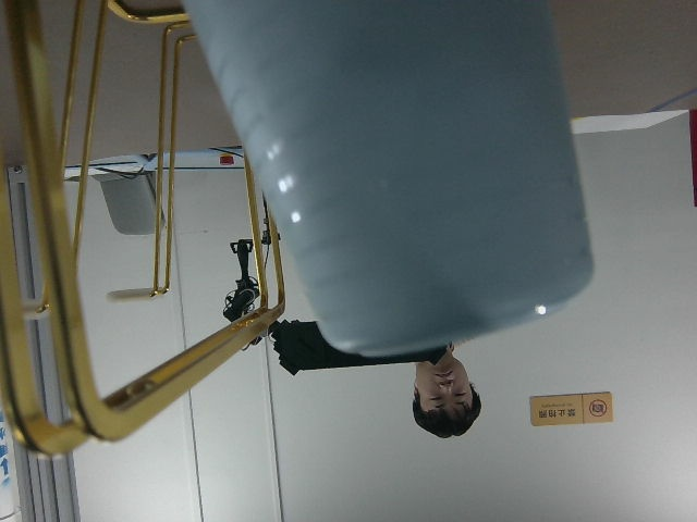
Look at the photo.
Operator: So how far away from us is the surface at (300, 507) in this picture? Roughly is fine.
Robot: Estimated at 2.64m.
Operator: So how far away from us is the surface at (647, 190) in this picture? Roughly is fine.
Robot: Estimated at 2.46m.
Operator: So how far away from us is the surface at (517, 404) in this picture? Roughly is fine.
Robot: Estimated at 2.55m.
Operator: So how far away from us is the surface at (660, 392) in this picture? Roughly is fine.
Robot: Estimated at 2.49m.
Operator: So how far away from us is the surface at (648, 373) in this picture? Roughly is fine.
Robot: Estimated at 2.49m.
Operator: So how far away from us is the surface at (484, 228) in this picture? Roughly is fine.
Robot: Estimated at 0.13m.
